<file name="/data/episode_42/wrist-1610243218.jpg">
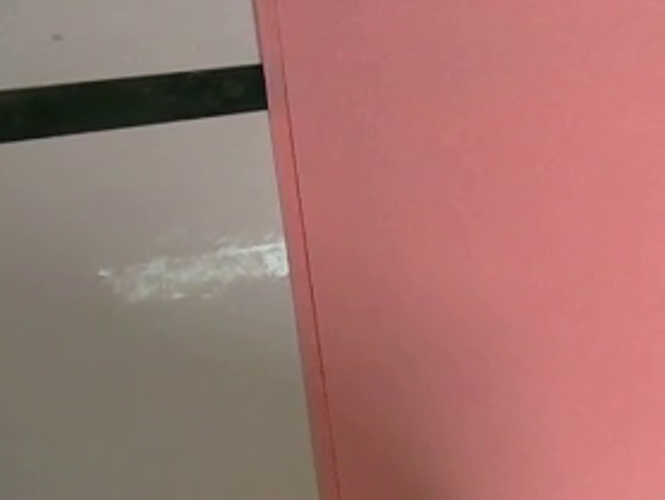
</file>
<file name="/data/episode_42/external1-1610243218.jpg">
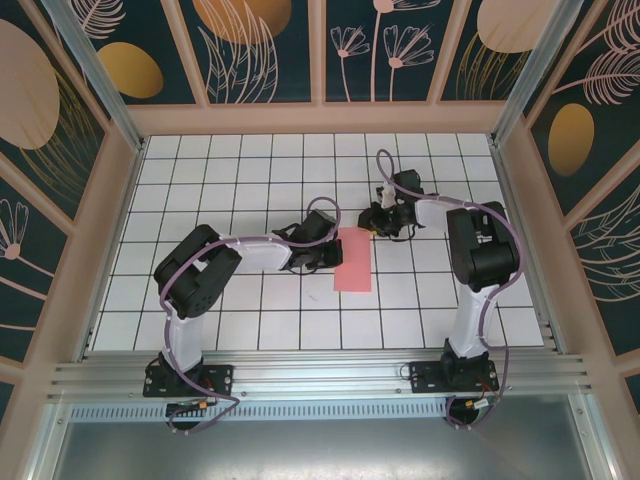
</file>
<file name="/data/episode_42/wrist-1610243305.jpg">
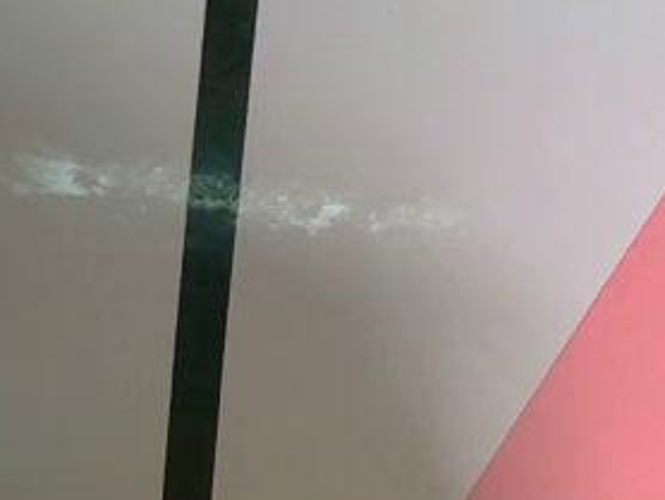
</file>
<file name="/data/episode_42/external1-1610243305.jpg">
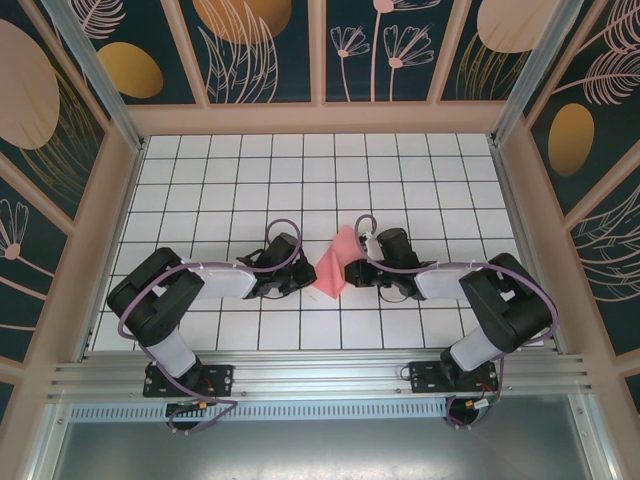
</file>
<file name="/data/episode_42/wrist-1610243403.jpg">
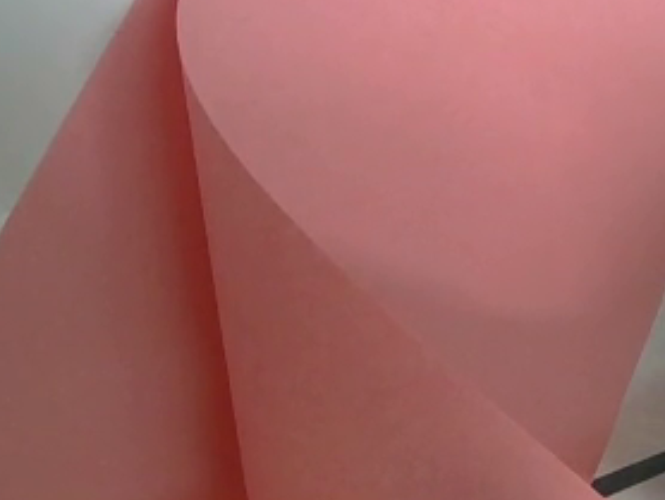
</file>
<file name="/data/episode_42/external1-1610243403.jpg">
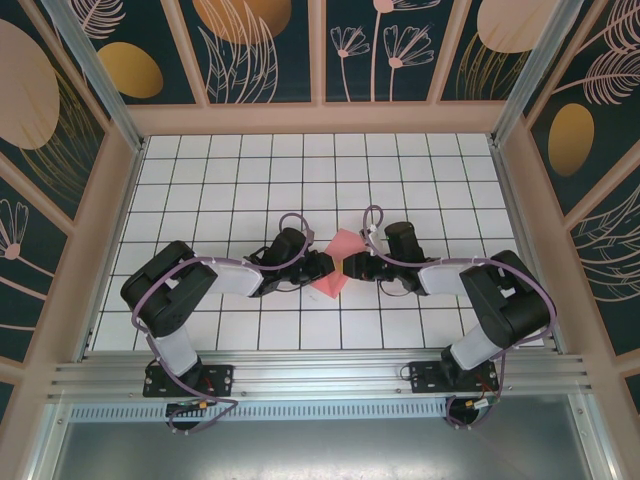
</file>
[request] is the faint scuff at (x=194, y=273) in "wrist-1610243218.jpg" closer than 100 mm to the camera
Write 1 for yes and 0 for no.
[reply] 1
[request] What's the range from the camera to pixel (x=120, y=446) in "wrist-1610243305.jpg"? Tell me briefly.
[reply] Around 72 mm.
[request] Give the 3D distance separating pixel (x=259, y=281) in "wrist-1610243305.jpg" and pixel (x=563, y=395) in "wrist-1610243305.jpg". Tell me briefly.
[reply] Estimated: 35 mm.
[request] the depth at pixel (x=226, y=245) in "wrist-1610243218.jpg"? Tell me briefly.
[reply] Around 84 mm.
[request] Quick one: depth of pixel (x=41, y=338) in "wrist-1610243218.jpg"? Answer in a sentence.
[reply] It's roughly 79 mm from the lens.
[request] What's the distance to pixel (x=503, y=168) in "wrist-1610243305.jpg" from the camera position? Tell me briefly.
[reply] Depth: 85 mm.
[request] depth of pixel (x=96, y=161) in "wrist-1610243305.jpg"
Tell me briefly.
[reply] 69 mm, roughly.
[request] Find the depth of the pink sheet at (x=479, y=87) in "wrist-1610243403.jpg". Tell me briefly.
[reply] Depth: 125 mm.
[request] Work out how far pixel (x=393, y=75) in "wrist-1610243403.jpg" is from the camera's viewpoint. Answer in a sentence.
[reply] Pixel (x=393, y=75) in "wrist-1610243403.jpg" sits about 115 mm away.
